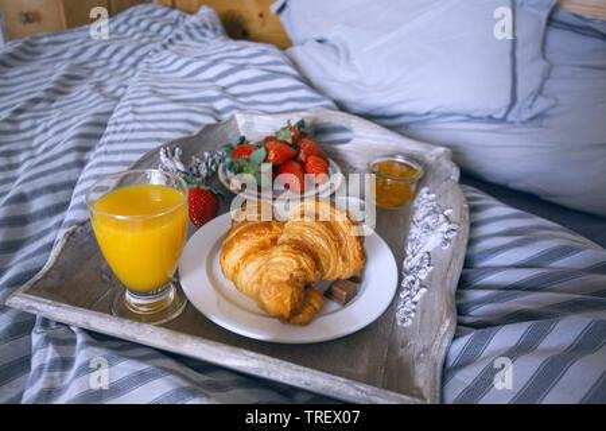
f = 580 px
less depth (the glass jar of jam at x=395, y=181 vs the wooden tray at x=302, y=365): The wooden tray.
camera proximity the red strawberry at x=202, y=206 vs the golden baked croissant at x=291, y=257: The golden baked croissant.
the glass of orange juice at x=142, y=240 - width: 8 centimeters.
longest side of the glass of orange juice at x=142, y=240: 13 centimeters.
the white plate at x=255, y=318 actual length: 18 centimeters.
the golden baked croissant at x=291, y=257 span across: 13 centimeters.
the white plate at x=255, y=318 camera depth: 49 centimeters.
